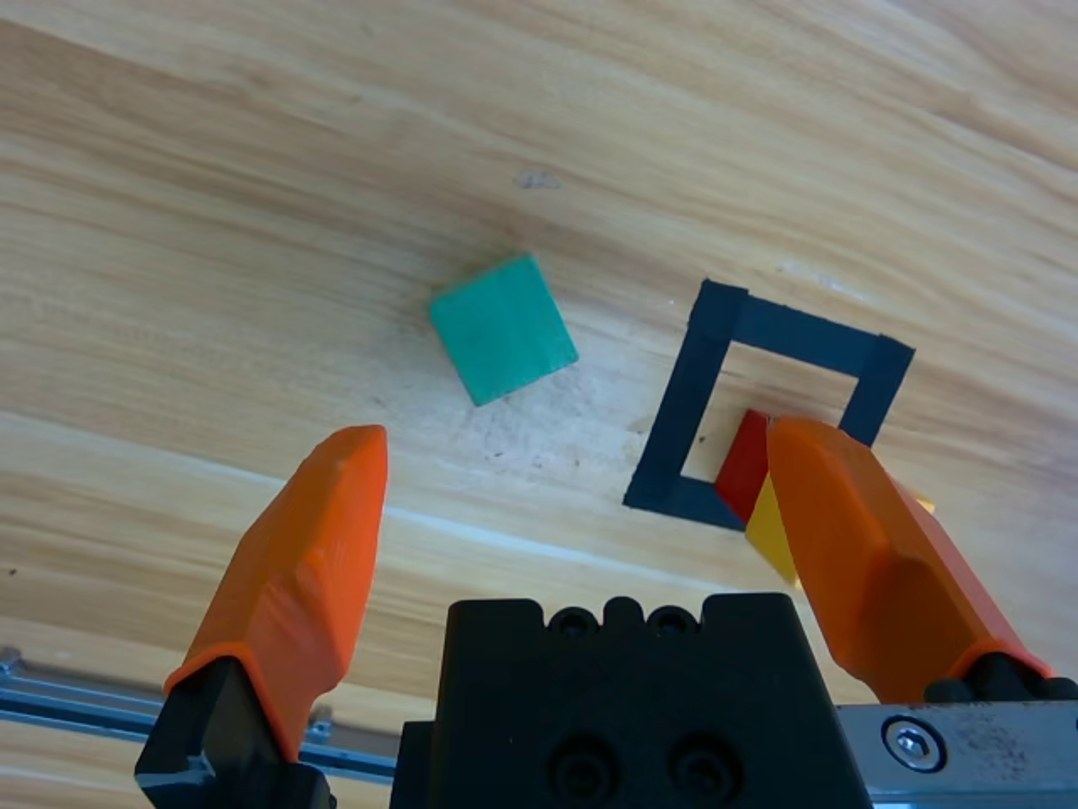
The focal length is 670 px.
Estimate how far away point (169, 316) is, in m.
0.253
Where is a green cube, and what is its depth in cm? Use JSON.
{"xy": [499, 324], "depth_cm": 22.5}
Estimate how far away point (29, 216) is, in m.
0.238
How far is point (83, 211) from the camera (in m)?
0.240
